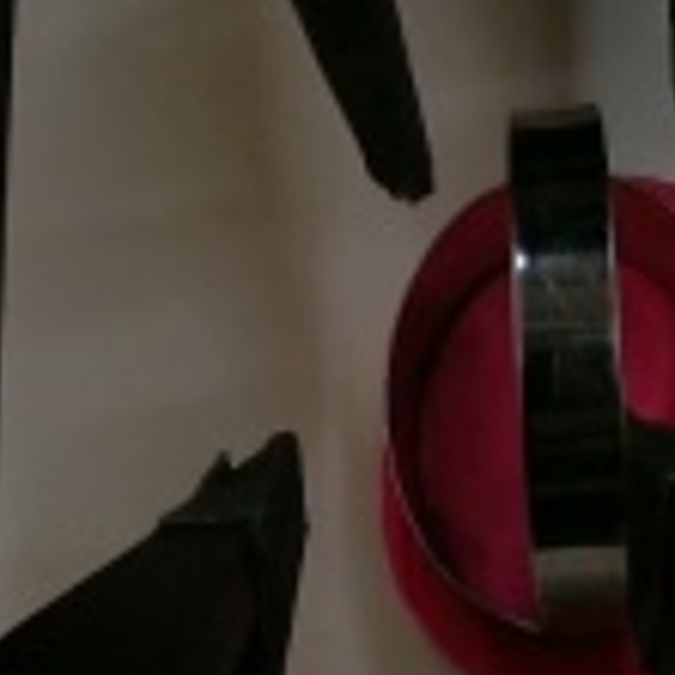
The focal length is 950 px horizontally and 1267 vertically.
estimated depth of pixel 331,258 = 18.2 cm
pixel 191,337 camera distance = 18.3 cm
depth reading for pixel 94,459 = 18.2 cm
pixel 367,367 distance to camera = 17.7 cm
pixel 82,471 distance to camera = 18.2 cm
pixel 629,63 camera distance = 17.7 cm
